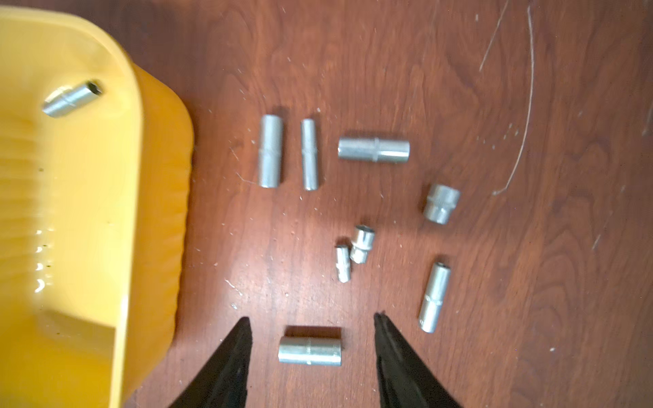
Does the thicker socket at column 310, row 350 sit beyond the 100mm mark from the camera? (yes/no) yes
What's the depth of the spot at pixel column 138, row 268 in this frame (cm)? 13.2
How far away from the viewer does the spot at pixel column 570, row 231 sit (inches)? 6.1
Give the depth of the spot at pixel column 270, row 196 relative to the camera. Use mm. 180
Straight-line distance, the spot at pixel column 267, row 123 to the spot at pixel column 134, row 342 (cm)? 15.3
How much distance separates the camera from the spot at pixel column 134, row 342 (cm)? 13.8
